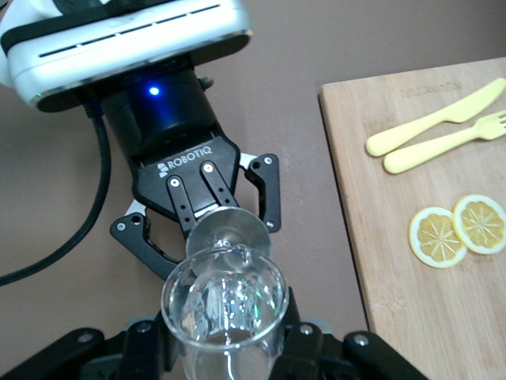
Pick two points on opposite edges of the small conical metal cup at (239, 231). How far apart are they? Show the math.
True size ≈ 4.4 cm
Opposite edges: (190, 231), (269, 232)
Apparent size = sqrt((269 - 190)^2 + (232 - 231)^2) = 79 px
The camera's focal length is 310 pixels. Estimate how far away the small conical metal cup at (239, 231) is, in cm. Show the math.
Distance from the camera = focal length * true size / apparent size = 310 * 4.4 / 79 = 17.3 cm
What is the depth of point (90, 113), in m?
0.18
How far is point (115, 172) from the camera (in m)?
0.33
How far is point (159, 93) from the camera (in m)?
0.17
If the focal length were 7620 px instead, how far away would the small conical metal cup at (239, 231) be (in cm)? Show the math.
Distance from the camera = focal length * true size / apparent size = 7620 * 4.4 / 79 = 424.4 cm
